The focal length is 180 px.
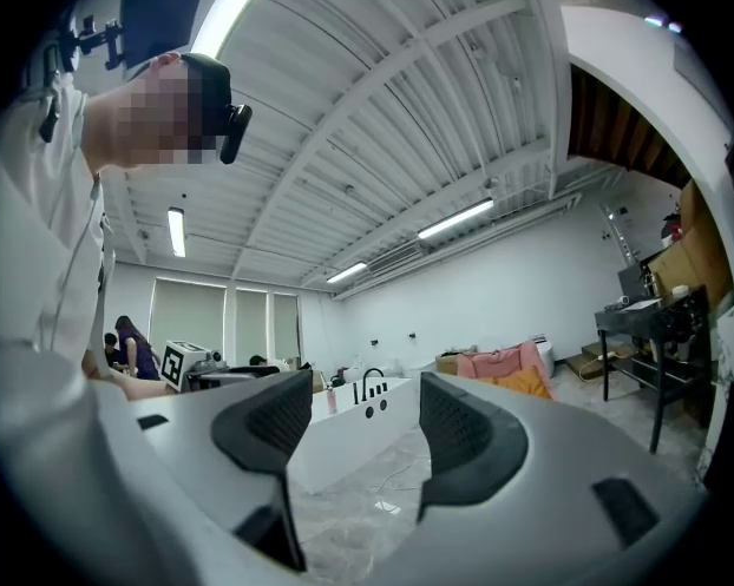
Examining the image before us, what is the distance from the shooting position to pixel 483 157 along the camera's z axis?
1.630 m

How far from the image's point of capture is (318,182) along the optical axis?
186.3cm

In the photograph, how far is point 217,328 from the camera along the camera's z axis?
124.01 inches

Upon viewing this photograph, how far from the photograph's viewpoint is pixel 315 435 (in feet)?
3.422

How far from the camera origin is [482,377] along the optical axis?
118.4 cm

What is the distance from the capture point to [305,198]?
81.55 inches

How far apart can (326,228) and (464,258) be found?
2780 mm

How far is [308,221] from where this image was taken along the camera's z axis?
8.177 ft

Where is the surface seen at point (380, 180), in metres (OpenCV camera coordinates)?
(0.166, -1.363, 1.953)

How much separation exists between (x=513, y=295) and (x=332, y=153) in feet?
11.674

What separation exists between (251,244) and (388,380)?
2.780 meters

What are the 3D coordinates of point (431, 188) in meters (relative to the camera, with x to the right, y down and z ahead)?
(0.882, -1.434, 2.154)

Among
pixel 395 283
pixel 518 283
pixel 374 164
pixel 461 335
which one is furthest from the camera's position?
pixel 395 283

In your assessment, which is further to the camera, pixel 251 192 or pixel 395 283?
pixel 395 283

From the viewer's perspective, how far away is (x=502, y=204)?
2.475 meters

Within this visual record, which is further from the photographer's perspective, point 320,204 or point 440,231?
point 440,231

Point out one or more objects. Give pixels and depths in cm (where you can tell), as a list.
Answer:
- armchair (495, 364): 116.4 cm
- pillow (529, 383)

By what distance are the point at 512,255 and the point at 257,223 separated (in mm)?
4215
